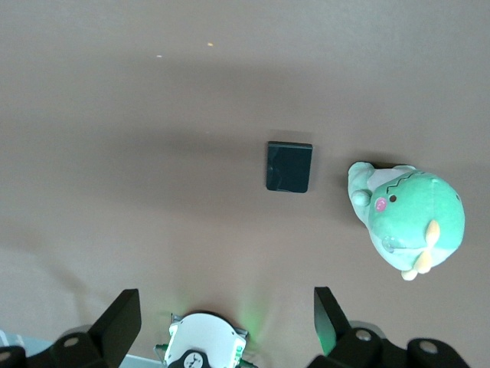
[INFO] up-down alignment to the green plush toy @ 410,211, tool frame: up 13 mm
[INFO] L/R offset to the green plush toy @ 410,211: right 192 mm
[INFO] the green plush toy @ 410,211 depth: 322 mm
